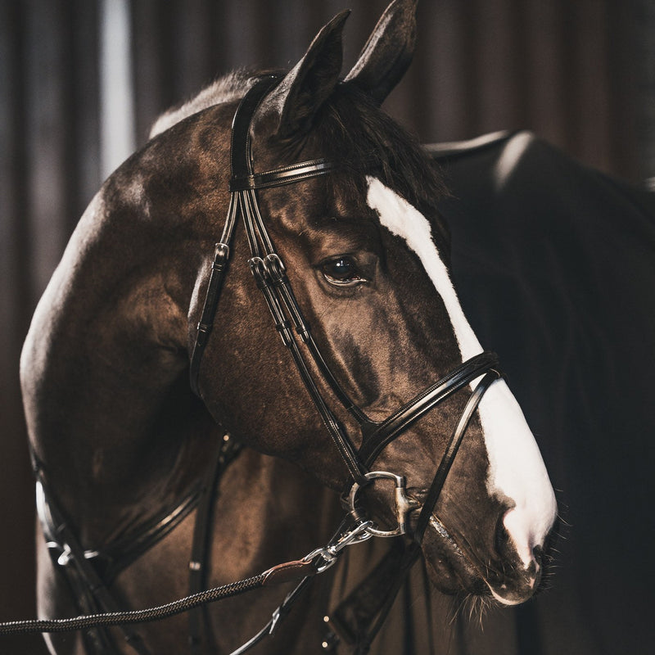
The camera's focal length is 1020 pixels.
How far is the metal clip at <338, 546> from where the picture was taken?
109.7 cm.
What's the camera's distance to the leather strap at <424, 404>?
104.4 cm.
